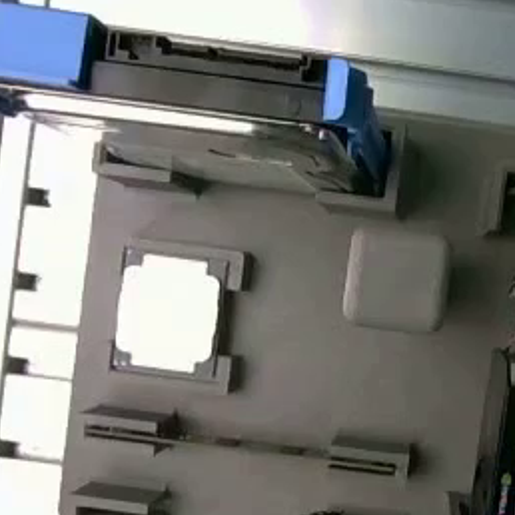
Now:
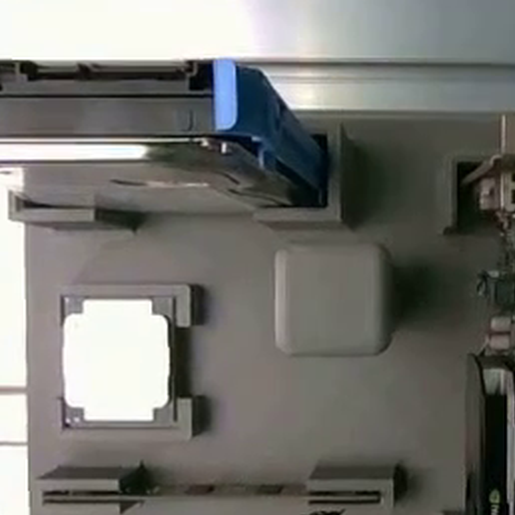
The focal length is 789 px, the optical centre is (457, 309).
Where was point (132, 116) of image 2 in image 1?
[248, 97]
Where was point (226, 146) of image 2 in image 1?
[324, 133]
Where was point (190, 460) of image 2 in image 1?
[222, 414]
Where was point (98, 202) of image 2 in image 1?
[175, 166]
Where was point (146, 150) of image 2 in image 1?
[253, 128]
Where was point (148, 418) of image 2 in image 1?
[189, 370]
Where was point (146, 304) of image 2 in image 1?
[202, 265]
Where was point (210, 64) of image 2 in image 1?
[325, 61]
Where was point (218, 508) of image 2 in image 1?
[241, 462]
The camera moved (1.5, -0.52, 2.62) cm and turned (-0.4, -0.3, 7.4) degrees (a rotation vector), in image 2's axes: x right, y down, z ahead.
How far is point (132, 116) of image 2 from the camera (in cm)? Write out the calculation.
In image 1: (248, 97)
Lens distortion: small
Corrected for the turn = (248, 97) rotated by (0.4, 0.3, -7.4) degrees = (226, 120)
Shift in x = 226 - 132 = 94 px
Pixels from centre = 226 - 457 = -231 px
Depth = (focal length * move right - pixels from centre * move ahead) / shift = (789 * 1.5 - (-231) * 2.62) / 94 = (1183.5 - (-605.22)) / 94 = 1788.72 / 94 = 19.0 cm
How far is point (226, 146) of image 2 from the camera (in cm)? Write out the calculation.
In image 1: (324, 133)
Lens distortion: small
Corrected for the turn = (324, 133) rotated by (0.4, 0.3, -7.4) degrees = (306, 146)
Shift in x = 306 - 226 = 80 px
Pixels from centre = 306 - 457 = -151 px
Depth = (focal length * move right - pixels from centre * move ahead) / shift = (789 * 1.5 - (-151) * 2.62) / 80 = (1183.5 - (-395.62)) / 80 = 1579.12 / 80 = 19.7 cm
